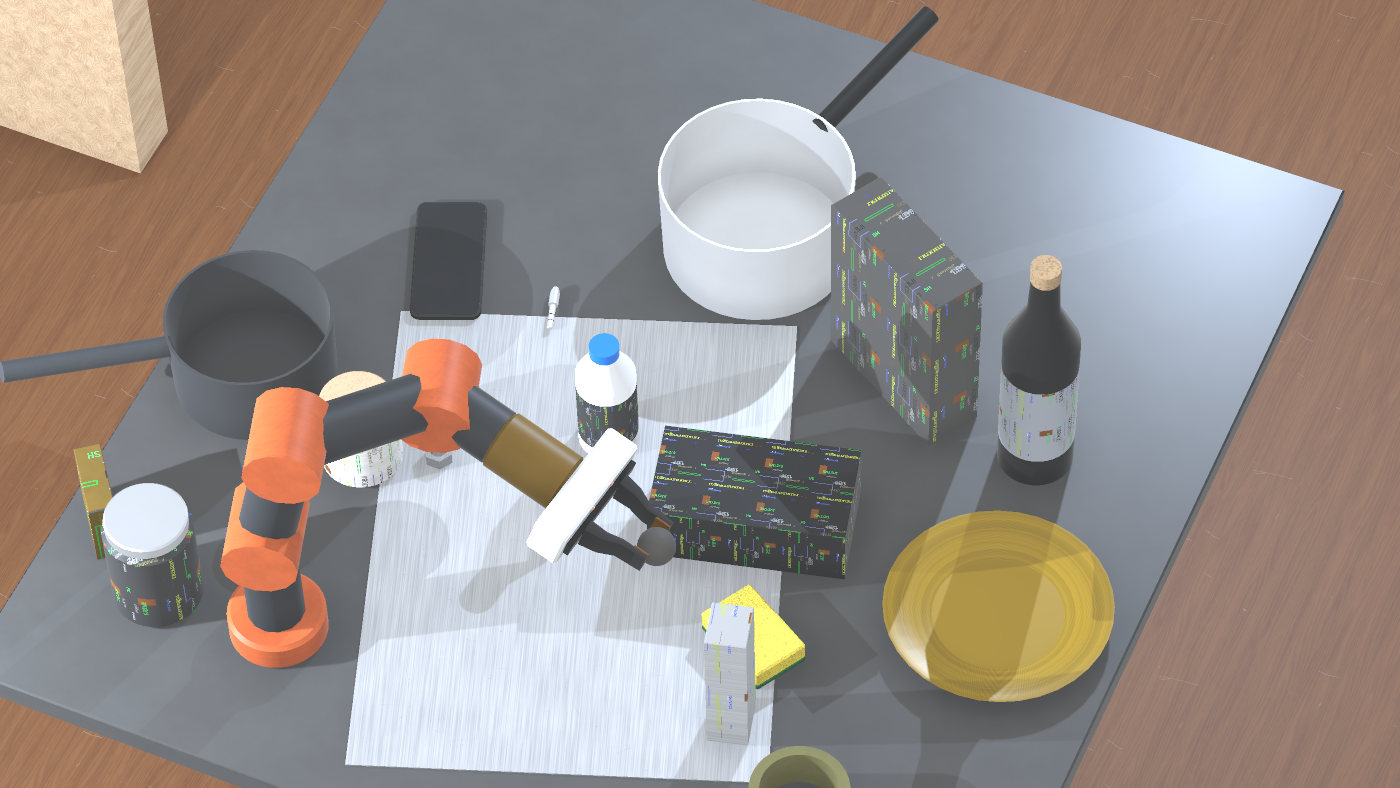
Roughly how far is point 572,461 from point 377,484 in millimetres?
354

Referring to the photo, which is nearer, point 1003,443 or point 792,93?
point 1003,443

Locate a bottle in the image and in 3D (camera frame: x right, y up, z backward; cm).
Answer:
(606, 392), at (-9.2, 0.1, -500.0)

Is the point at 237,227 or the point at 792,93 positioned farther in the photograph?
the point at 237,227

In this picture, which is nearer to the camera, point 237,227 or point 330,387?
point 330,387

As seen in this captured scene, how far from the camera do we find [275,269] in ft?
16.887

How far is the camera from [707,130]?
17.148 feet

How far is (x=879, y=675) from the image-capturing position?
4926 millimetres

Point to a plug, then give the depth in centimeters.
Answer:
(552, 306), 519.1 centimeters

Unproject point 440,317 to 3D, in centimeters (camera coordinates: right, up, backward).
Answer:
(-26.4, 7.8, -518.8)

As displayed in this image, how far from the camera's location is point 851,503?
4.961 m

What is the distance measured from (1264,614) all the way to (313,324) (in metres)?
1.192

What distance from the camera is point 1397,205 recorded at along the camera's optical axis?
238.31 inches

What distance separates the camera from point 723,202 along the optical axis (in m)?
5.276

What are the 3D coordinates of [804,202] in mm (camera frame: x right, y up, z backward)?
(108, 198, -5274)

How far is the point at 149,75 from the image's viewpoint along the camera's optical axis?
6.039 meters

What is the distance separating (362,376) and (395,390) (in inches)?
10.58

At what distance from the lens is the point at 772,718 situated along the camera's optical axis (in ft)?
16.072

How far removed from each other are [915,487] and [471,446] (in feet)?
1.661
